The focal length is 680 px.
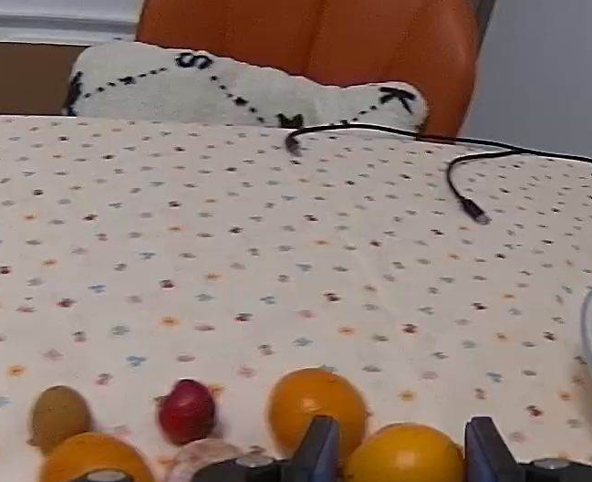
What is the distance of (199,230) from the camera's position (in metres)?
0.410

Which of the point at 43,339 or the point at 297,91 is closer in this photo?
the point at 43,339

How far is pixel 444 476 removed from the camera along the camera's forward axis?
0.141 m

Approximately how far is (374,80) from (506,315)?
63.3cm

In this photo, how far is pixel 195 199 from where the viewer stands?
0.442m

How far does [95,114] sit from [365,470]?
77.4cm

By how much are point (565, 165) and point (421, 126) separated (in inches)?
11.18

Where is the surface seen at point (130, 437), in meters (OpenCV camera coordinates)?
(-0.068, 0.077, 0.260)

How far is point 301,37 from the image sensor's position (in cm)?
97.6

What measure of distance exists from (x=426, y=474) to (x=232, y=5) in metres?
0.901

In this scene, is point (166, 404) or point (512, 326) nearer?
point (166, 404)

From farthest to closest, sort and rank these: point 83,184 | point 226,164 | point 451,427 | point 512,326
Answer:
point 226,164
point 83,184
point 512,326
point 451,427

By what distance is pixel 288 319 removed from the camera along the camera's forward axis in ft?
1.139

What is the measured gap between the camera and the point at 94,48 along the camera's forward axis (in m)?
0.884

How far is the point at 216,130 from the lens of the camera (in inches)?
21.70

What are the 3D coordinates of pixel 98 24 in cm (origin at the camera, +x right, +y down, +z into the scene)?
(-51.5, -54.5, 162.1)

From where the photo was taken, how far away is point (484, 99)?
1862 millimetres

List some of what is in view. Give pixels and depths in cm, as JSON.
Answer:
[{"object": "small red fruit", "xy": [185, 409], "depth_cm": 25.4}, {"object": "yellow-orange fruit", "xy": [406, 470], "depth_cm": 14.2}, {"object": "brown kiwi", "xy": [59, 415], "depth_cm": 23.7}]
